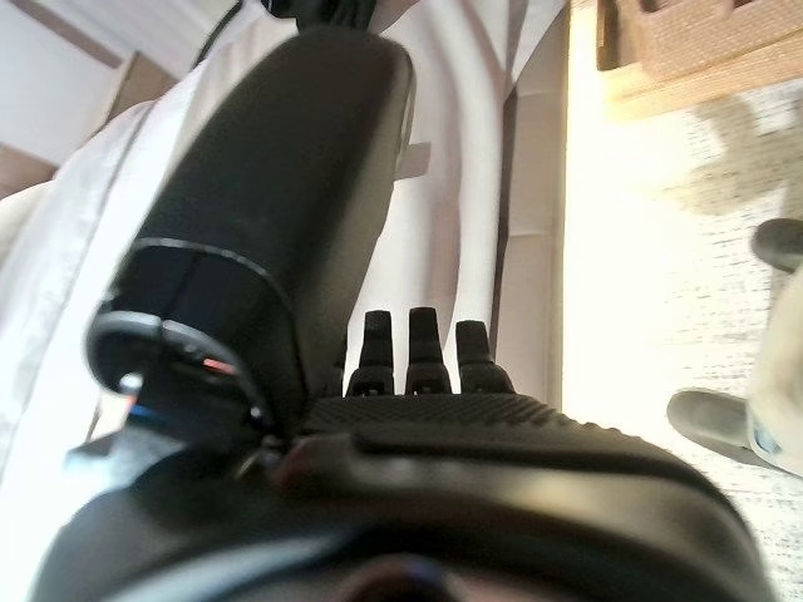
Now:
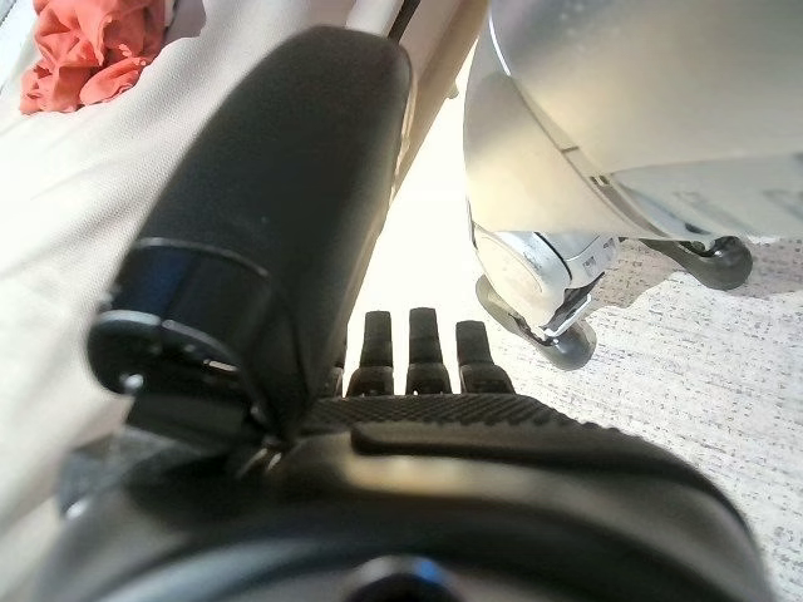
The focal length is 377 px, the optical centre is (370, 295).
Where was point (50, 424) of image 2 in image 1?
out of view
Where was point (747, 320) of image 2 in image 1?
out of view
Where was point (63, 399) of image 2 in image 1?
out of view
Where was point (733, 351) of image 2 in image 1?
out of view
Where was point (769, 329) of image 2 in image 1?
out of view
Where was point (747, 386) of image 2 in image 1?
out of view
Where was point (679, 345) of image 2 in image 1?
out of view
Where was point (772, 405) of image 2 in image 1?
out of view
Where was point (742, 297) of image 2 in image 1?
out of view
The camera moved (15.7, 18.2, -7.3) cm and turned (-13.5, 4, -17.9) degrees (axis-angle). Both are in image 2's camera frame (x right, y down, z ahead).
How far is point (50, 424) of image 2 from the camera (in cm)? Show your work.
Match in image 1: out of view, so can't triangulate
Depth by eye ≈ 43.8 cm
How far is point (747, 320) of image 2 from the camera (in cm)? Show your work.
Match in image 1: out of view, so can't triangulate
Depth by eye ≈ 50.8 cm
